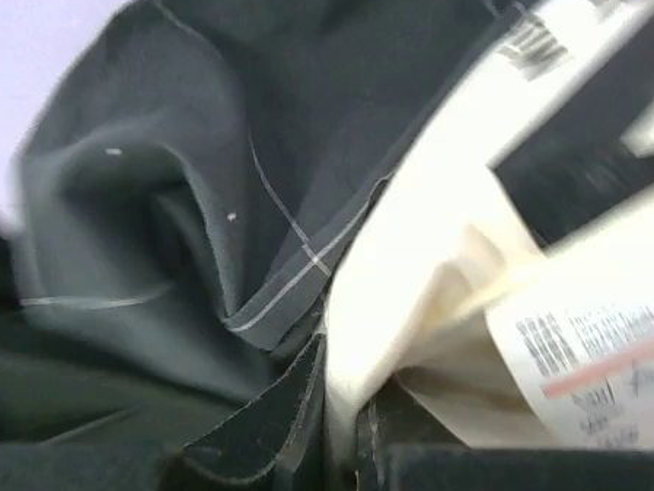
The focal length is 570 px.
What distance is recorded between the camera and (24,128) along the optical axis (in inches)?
28.77

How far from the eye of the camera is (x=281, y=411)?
93 mm

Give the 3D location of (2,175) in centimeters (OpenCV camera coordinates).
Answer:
(-39.4, -8.4, 72.3)

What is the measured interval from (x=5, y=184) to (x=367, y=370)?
2.448 ft

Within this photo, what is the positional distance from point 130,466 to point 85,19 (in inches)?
32.88

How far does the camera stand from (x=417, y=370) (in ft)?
0.370

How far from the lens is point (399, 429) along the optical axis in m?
0.084

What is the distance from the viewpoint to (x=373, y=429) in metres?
0.085

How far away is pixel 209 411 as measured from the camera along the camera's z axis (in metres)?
0.147

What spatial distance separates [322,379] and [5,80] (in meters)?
0.747

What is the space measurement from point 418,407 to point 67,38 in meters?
0.788

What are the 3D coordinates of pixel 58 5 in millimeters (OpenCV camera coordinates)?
(-328, -294, 737)

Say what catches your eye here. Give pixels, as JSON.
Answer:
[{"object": "pillowcase", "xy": [201, 153]}]

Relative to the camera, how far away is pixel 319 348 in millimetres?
131

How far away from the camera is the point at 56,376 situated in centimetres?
14.3

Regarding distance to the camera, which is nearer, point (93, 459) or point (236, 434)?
point (93, 459)
